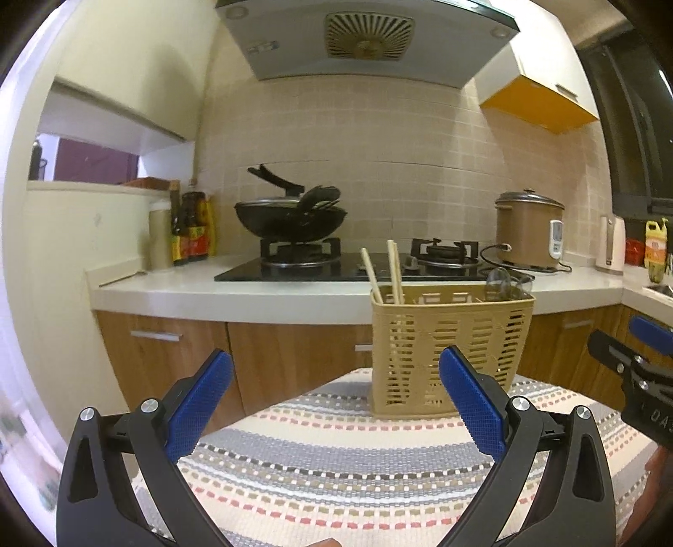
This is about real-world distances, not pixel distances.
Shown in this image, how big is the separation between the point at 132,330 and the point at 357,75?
3.845 feet

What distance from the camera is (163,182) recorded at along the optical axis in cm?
76.4

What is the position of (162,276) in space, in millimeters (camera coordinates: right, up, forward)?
(-438, 7, 546)

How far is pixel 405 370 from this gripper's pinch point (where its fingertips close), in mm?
156

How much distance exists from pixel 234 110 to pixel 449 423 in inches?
47.75

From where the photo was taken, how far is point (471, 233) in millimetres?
966

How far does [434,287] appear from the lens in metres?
0.30

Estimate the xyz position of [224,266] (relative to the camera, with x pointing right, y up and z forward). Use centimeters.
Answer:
(-30.5, 3.3, 66.4)

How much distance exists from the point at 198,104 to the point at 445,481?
4.407 feet

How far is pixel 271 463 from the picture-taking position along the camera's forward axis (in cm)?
20.8

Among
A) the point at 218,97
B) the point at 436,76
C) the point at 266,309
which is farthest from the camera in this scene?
the point at 218,97

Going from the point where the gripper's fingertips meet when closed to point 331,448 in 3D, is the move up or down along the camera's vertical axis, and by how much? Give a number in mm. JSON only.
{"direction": "down", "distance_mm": 144}

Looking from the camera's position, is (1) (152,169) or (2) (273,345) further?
(1) (152,169)

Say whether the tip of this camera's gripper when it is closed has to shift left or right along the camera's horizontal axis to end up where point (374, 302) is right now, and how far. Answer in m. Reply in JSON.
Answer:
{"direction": "right", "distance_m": 0.037}

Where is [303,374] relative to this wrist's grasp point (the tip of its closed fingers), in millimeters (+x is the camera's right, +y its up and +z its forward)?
(-60, -141, 321)

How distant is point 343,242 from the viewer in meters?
0.98

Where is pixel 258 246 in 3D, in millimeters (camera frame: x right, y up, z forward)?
(-304, 128, 983)

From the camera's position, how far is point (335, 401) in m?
0.31

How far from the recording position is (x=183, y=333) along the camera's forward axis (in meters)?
0.43

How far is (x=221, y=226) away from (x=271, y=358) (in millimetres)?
720

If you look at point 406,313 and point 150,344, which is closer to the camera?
point 406,313

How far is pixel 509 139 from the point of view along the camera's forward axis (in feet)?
2.86

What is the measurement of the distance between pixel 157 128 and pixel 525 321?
1.11 meters

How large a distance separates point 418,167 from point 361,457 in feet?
3.22

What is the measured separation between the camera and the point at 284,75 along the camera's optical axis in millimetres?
819

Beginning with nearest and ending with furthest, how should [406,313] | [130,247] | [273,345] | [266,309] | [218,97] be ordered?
[406,313] → [266,309] → [273,345] → [130,247] → [218,97]

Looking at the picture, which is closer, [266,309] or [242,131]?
[266,309]
